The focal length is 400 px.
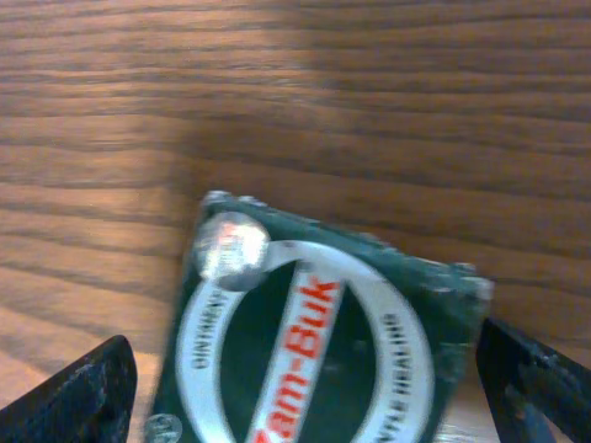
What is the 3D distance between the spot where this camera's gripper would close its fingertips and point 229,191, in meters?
0.052

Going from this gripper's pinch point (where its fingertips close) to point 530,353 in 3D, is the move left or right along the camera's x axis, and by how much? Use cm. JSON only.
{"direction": "right", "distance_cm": 4.3}

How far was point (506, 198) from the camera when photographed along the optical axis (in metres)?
0.097

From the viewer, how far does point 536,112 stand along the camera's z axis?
0.315ft

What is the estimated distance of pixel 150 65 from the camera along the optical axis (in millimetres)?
123

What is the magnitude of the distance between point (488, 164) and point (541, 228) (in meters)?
0.020

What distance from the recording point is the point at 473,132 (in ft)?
0.326

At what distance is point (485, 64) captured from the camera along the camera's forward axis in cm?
9.9

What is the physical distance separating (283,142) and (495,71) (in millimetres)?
57

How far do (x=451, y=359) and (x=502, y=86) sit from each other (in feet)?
0.220

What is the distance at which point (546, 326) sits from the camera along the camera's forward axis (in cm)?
9.5

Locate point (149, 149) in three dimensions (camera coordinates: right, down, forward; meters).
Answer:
(-0.045, -0.022, 0.123)

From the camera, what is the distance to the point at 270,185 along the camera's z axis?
0.113 meters

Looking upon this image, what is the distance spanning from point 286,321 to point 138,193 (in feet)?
0.220

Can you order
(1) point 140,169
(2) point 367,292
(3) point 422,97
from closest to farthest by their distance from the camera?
(2) point 367,292 < (3) point 422,97 < (1) point 140,169

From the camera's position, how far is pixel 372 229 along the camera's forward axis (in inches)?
4.15

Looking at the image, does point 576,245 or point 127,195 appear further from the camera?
point 127,195

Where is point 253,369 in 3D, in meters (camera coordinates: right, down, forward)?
(-0.009, 0.032, 0.087)

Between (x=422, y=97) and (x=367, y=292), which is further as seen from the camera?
(x=422, y=97)

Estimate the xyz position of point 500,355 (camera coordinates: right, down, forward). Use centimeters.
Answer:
(4.1, 2.6, 7.9)

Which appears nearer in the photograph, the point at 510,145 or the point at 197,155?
the point at 510,145

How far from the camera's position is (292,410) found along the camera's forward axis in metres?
0.085

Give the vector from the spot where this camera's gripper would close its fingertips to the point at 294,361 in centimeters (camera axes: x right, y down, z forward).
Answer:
(0.0, -0.5, -1.0)

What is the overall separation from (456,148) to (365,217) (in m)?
0.029

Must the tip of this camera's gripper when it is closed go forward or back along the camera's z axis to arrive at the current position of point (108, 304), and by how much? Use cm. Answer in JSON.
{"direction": "forward", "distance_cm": 3.0}

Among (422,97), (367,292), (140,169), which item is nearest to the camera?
(367,292)
